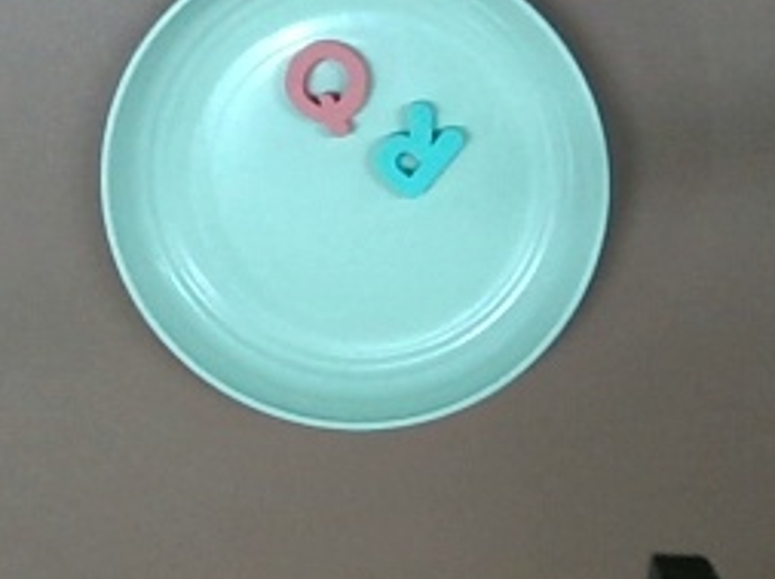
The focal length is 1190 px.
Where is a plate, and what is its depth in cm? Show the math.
Location: (353, 166)
Endpoints: (102, 182), (608, 182)
Size in the image = 608 − 102 = 506 px
Actual size ≈ 19.9 cm
Distance = focal length × actual size ÷ size in the image = 1190 × 19.9 ÷ 506 = 46.8 cm
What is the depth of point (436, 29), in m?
0.47
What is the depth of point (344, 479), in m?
0.52
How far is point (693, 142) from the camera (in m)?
0.48
